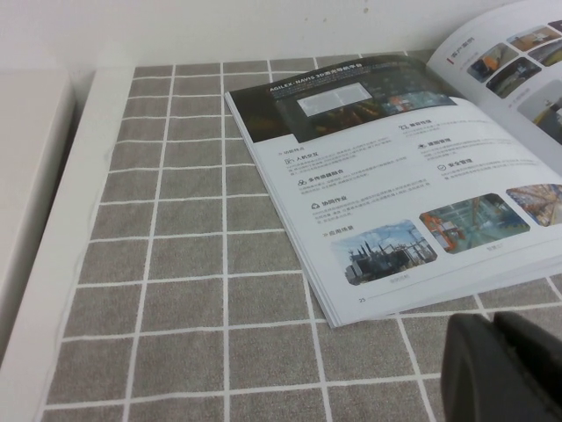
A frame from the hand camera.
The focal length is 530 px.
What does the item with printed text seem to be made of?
paper
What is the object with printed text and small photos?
an open magazine or brochure
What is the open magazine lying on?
a dark surface with a grid of white lines
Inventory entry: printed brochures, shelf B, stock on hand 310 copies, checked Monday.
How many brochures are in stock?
310 copies
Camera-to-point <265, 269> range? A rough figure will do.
The depth of point <265, 269> is 34 centimeters.
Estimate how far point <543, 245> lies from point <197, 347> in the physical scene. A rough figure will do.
As the crow flies, point <197, 347> to point <543, 245> is 23 centimeters.
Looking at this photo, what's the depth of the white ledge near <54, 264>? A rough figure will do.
Measured from the camera, the white ledge near <54, 264> is 34 centimeters away.
